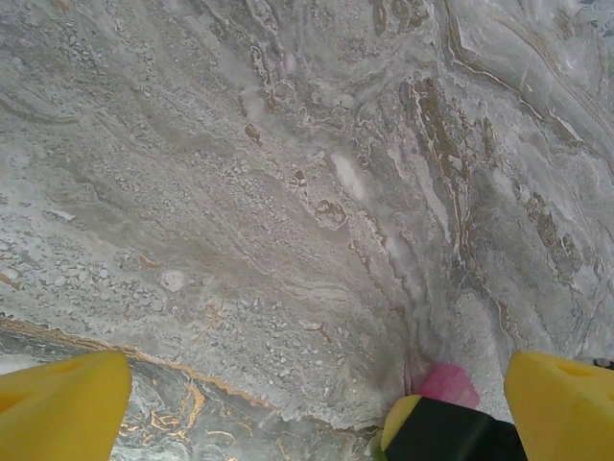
Who's farther from the camera here, point 60,129 or point 268,312?

Point 268,312.

Estimate the camera's range to point 26,136. Report lengths in millimeters. A rough figure will do.

146 mm.

How far away from the viewer does point 139,133 sit? Report lengths in millimeters. A rough figure will do.

166 mm.

Camera distance of point 262,241? Report lengths in millimeters. A rough figure will do.

200 mm.

